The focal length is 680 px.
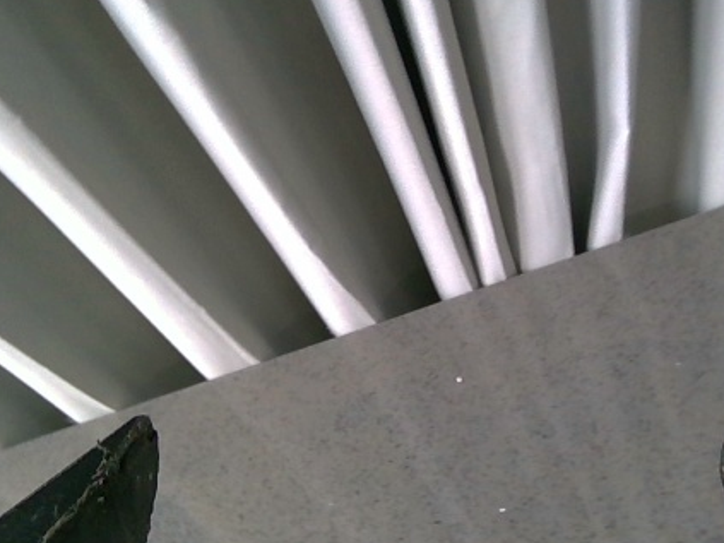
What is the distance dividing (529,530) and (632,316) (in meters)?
0.177

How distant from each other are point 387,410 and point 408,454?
4.4cm

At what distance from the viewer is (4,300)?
0.541 m

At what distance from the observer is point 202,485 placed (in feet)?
1.764

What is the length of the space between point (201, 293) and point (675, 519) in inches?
14.58

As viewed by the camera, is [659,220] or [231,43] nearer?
[231,43]

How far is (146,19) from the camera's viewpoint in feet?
1.251

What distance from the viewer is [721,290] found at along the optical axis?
482mm

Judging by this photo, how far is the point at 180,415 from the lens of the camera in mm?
599

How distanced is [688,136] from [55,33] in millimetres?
458

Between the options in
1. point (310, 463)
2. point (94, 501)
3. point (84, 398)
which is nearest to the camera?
point (94, 501)

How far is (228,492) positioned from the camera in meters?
0.525

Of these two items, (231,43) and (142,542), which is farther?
(231,43)

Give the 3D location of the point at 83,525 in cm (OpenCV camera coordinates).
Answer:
(-3.2, 2.9, 7.8)

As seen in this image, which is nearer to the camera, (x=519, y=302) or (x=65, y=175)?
(x=65, y=175)

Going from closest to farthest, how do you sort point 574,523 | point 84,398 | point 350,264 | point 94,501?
point 94,501 → point 574,523 → point 350,264 → point 84,398

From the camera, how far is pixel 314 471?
50.9 centimetres

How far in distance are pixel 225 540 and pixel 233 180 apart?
26.0cm

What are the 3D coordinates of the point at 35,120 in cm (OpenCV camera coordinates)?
(-20.0, -9.2, 42.2)

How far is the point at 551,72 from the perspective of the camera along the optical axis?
42.9 cm

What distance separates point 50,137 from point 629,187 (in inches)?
16.19

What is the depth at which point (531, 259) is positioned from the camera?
1.826 ft

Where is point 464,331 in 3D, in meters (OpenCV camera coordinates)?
(0.083, 0.048, 0.545)
